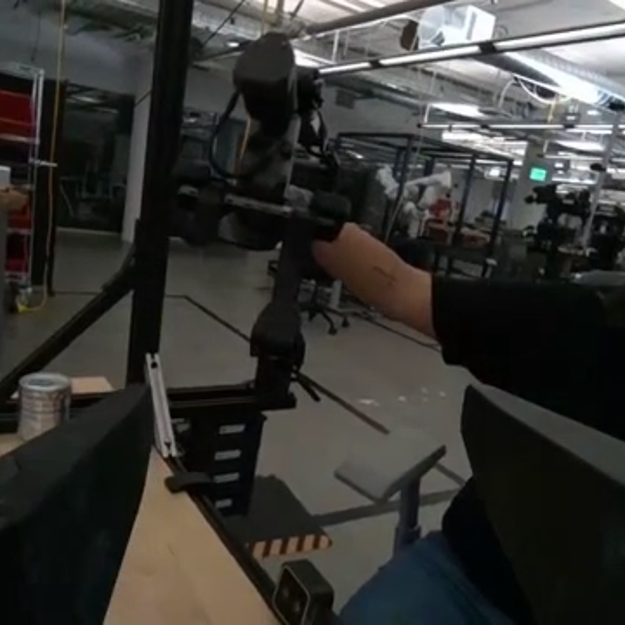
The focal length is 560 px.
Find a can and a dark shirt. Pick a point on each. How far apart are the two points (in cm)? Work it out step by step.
Can: pixel (46, 388), depth ≈ 58.6 cm
Dark shirt: pixel (528, 332), depth ≈ 69.3 cm
Gap in the image plane ≈ 55.7 cm
Depth gap = 69.3 - 58.6 = 10.7 cm
Distance = sqrt(gap in the image plane^2 + depth gap^2) = sqrt(55.7^2 + 10.7^2) = 56.7 cm
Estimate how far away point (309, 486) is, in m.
2.422
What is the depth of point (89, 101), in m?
5.012
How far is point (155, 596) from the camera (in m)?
0.505
